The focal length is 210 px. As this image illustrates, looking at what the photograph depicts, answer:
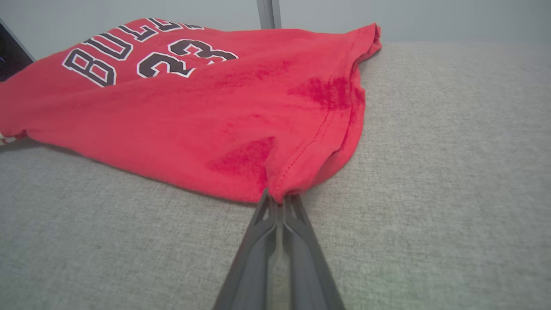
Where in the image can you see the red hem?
[301,163]

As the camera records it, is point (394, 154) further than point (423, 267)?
Yes

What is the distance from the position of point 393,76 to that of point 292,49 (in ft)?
0.315

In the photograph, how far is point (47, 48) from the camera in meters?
0.775

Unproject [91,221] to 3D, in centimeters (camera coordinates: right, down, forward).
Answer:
(-10.4, 2.9, 11.8)

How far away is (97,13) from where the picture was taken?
0.639 metres

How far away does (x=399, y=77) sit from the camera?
0.623 ft

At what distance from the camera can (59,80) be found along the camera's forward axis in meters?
0.191

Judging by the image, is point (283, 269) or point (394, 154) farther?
point (394, 154)

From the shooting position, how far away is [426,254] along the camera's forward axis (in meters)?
0.087

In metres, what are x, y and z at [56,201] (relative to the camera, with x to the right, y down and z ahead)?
(-0.141, 0.020, 0.132)

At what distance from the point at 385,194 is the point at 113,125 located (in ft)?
0.648

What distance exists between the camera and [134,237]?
0.108 m

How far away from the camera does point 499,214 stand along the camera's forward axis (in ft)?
0.309

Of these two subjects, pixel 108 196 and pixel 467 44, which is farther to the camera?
pixel 467 44

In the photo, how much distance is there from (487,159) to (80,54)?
344 mm

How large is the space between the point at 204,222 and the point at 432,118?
0.161m

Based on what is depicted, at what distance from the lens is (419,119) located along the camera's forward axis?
144mm
